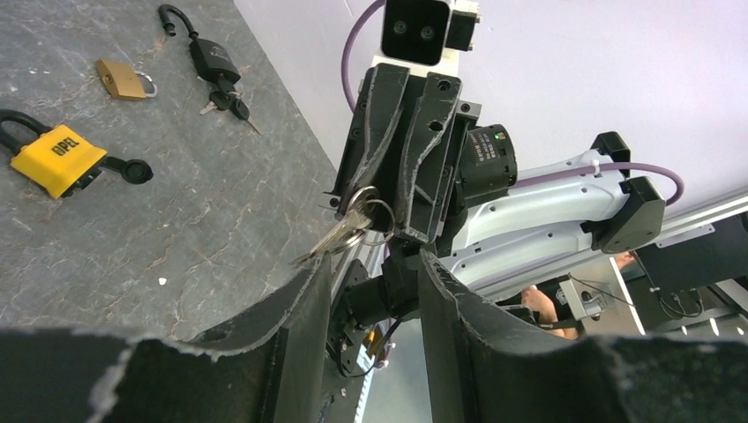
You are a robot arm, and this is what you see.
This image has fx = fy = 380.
In a mirror-image copy of the picture, is the brass padlock at (120, 79) farther left than the key at (240, 110)?
A. no
B. yes
A. no
If a spotlight crossed the photo starting at the right edge, would it light the black padlock at (213, 65) after or before lighting the centre?
A. after
B. before
A. after
If I tell someone to run a cable straight from the camera to one object, which needs less cable, the key at (240, 110) or the brass padlock at (120, 79)?
A. the brass padlock
B. the key
A. the brass padlock
If the brass padlock at (120, 79) were knocked directly away from the key at (240, 110), would it slide toward the right or left edge of the picture?
A. right
B. left
B. left
Using a heat-style depth colormap where near is light and far is dark, would the key at (240, 110) or the brass padlock at (120, 79) be the darker patch? Choose the key at (240, 110) or the brass padlock at (120, 79).
A. the key
B. the brass padlock
A. the key
